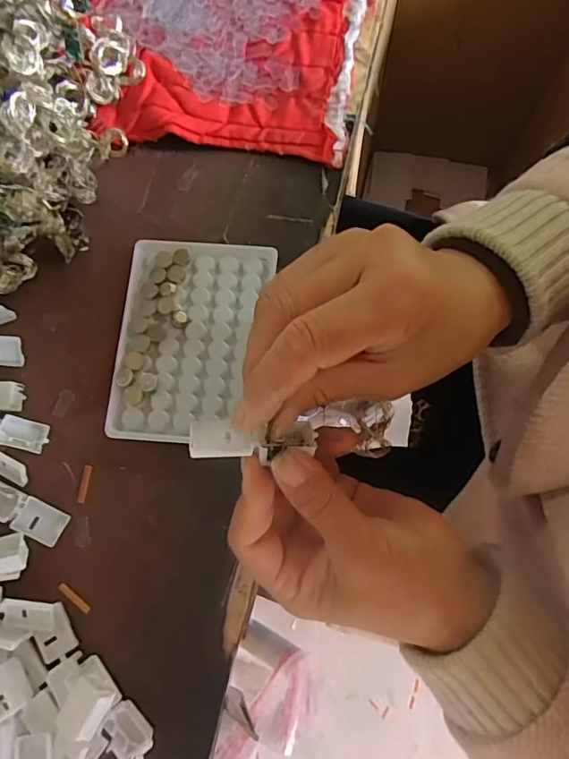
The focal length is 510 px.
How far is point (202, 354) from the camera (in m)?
0.315
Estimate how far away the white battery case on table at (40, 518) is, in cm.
29.6
